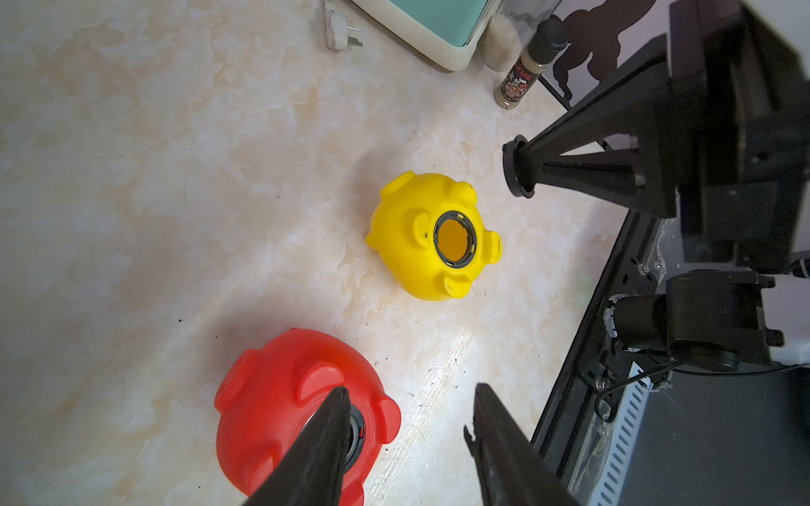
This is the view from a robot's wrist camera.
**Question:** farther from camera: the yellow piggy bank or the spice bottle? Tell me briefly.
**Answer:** The spice bottle is the more distant one.

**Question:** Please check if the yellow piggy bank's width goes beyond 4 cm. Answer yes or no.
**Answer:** yes

